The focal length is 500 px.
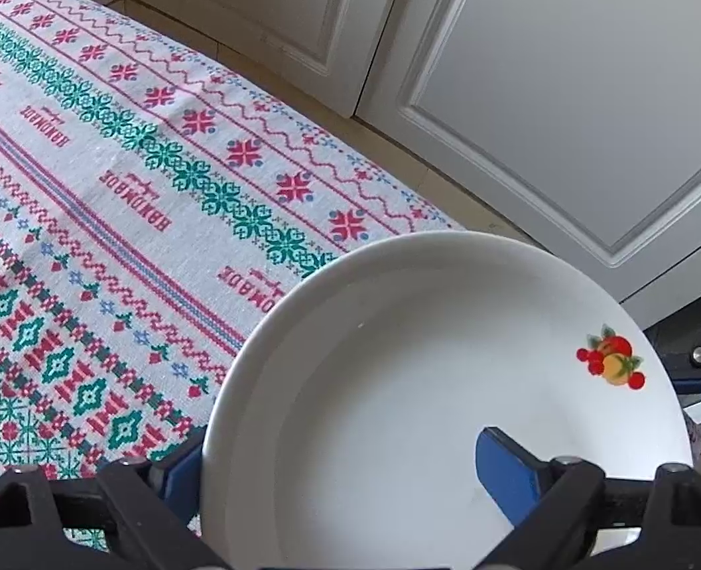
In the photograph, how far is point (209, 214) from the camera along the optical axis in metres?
0.19

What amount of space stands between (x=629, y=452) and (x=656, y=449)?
0.038 feet

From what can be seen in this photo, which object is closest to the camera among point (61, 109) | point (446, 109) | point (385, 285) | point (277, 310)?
point (277, 310)

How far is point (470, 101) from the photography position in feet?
2.27

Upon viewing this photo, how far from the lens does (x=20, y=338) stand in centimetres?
15.5

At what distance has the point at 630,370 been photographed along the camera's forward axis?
0.17 meters

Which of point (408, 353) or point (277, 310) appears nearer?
point (277, 310)

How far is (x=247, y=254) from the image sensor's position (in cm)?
19.0

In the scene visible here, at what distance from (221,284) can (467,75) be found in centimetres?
60.7

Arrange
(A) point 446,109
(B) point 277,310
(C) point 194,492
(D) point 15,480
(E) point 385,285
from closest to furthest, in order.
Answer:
(D) point 15,480 < (C) point 194,492 < (B) point 277,310 < (E) point 385,285 < (A) point 446,109

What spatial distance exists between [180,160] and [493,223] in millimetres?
709

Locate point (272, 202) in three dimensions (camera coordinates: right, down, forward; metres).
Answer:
(-0.033, -0.035, 0.204)

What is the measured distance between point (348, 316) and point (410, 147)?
72.2cm

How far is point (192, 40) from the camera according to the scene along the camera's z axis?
0.91 metres

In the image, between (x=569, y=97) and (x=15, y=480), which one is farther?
(x=569, y=97)

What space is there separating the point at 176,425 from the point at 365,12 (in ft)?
2.22

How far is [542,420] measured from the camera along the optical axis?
175 mm

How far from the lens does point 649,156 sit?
0.58 meters

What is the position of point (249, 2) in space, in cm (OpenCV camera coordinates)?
(-17.5, -49.7, 75.7)

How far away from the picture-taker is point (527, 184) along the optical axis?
750 millimetres

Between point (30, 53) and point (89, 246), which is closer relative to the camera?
point (89, 246)

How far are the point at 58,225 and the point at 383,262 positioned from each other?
0.13 m

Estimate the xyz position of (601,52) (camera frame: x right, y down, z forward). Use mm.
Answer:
(311, -298, 517)
